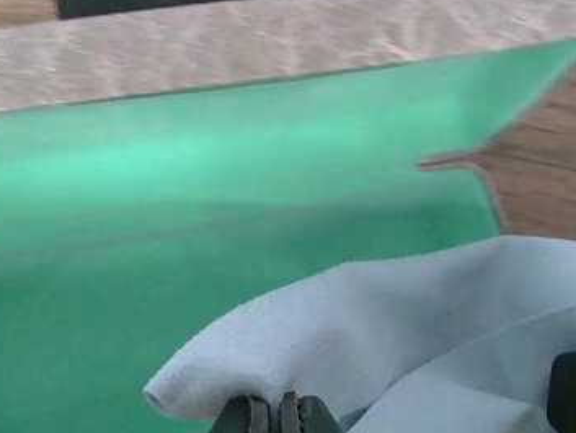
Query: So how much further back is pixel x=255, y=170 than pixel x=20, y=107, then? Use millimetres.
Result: 74 millimetres
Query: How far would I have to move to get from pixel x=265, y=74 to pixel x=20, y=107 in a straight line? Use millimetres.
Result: 41 millimetres
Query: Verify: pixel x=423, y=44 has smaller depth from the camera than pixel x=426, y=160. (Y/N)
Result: Y
